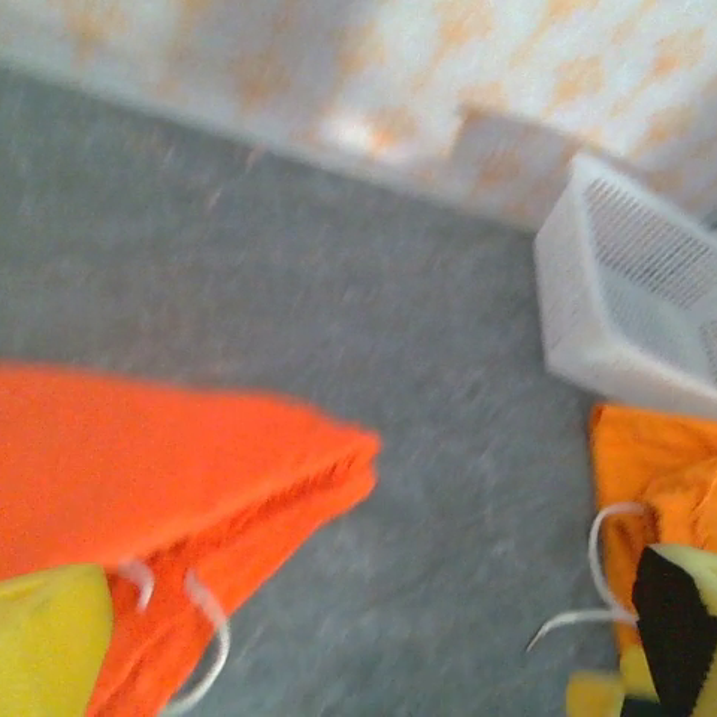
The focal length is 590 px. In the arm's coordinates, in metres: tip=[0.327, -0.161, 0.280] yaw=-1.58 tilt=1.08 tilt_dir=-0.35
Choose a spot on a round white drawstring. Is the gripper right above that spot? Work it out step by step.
Round white drawstring: at (135, 571)
Going straight down, the gripper lands at: (96, 663)
Offset right in the image ≈ 0.006 m
Offset up in the image ≈ 0.042 m
Image right, in the arm's axes = (cos(yaw), sin(yaw)) = (cos(-1.58), sin(-1.58)) = (-0.009, -1.000)
Image up, in the arm's axes = (-sin(yaw), cos(yaw)) = (1.000, -0.009)
Move = offset right · image right + offset up · image up = 0.006 · (-0.009, -1.000) + 0.042 · (1.000, -0.009) = (0.042, -0.006) m
Goal = tip + move = (0.327, -0.161) + (0.042, -0.006) = (0.369, -0.167) m
Length of the move = √(0.042² + (-0.006)²) = 0.042 m
Lined up (within 0.02 m)? 0.042 ≥ 0.02, so no
